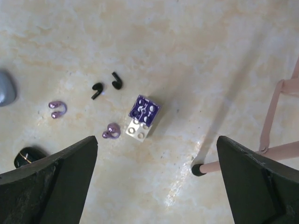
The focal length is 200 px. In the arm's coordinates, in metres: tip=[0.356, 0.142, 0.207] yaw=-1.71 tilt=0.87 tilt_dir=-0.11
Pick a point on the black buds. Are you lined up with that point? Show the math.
Black buds: pixel (97, 89)
Spot straight below the gripper: (162, 125)
Error right in the picture ≈ -0.110 m
Error up in the picture ≈ 0.058 m
Picture right, in the arm's axes = (cos(yaw), sin(yaw)) = (cos(-1.71), sin(-1.71)) = (-0.139, -0.990)
Picture up, in the arm's axes = (-sin(yaw), cos(yaw)) = (0.990, -0.139)
Move = error right * picture right + error up * picture up = -0.110 * (-0.139, -0.990) + 0.058 * (0.990, -0.139) = (0.073, 0.101) m
New position = tip + move = (0.356, 0.142) + (0.073, 0.101) = (0.429, 0.243) m
Distance to move = sqrt(0.073^2 + 0.101^2) = 0.125 m
Lined up (within 0.02 m)? 0.125 >= 0.02, so no
